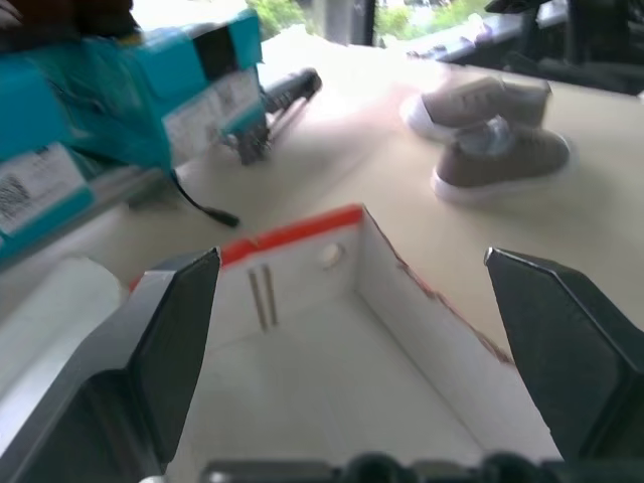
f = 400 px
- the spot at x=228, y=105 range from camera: 312 millimetres.
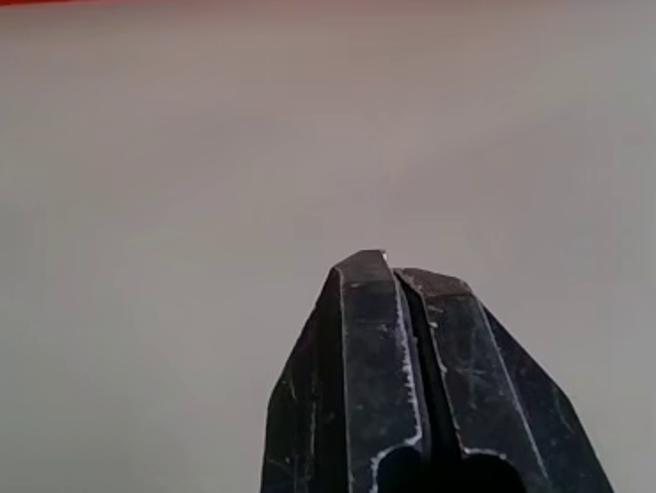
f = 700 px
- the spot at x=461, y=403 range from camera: 65 millimetres.
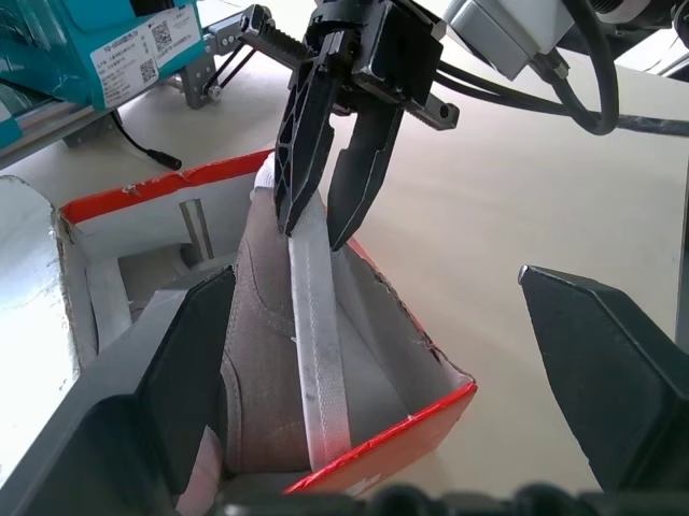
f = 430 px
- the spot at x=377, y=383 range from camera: 250 millimetres.
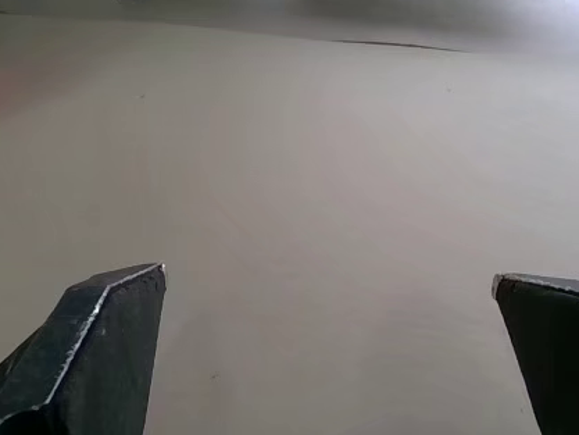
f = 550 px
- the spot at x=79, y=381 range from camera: 61 millimetres.
